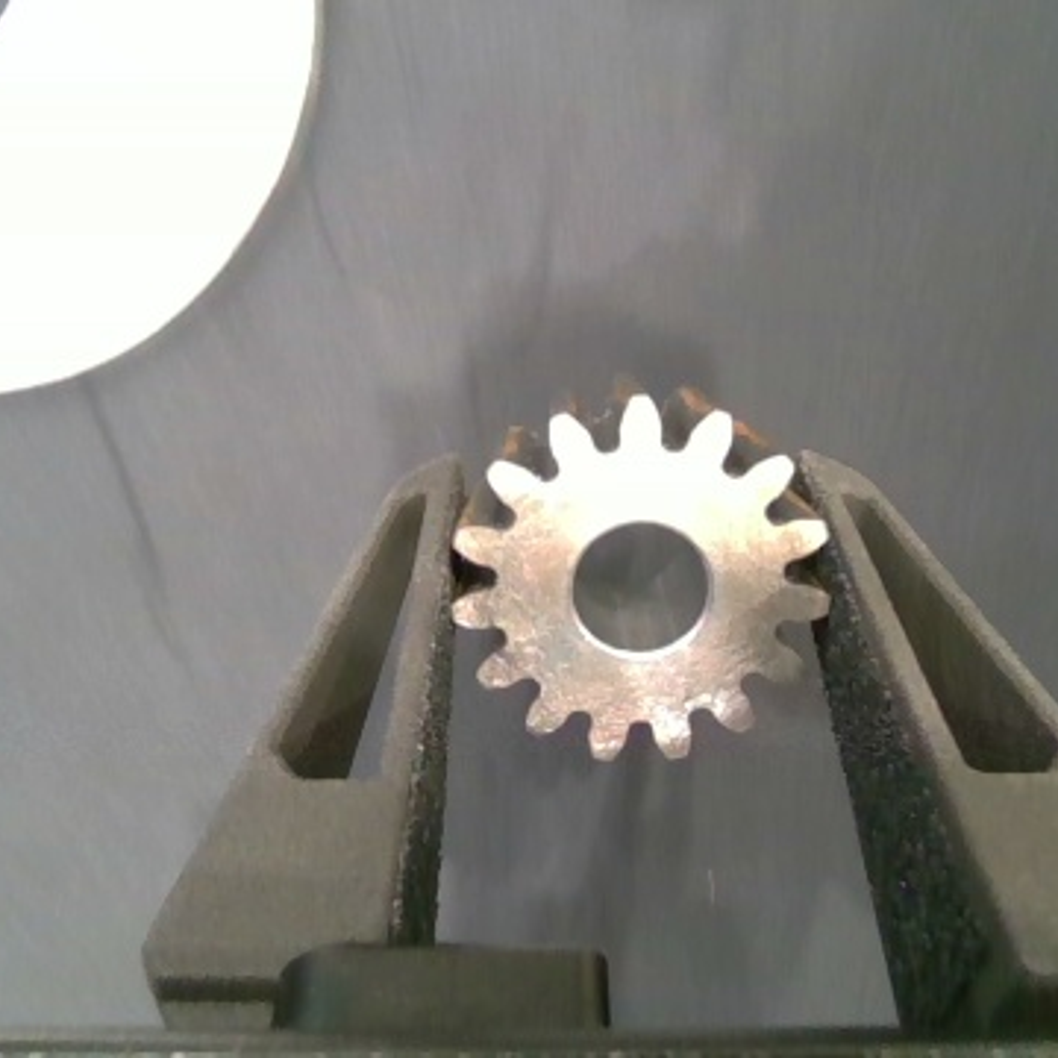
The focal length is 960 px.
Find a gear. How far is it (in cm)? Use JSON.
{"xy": [645, 483], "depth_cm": 9.8}
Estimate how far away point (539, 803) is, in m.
0.185
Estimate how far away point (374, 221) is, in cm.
17.1
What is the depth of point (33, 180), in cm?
16.6
